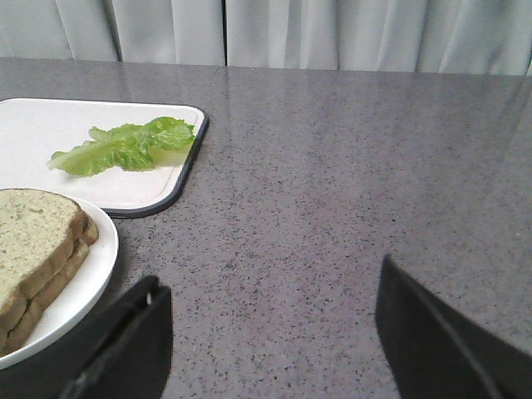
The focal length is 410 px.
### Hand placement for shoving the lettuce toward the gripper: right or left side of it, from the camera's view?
left

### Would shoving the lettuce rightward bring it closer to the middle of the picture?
yes

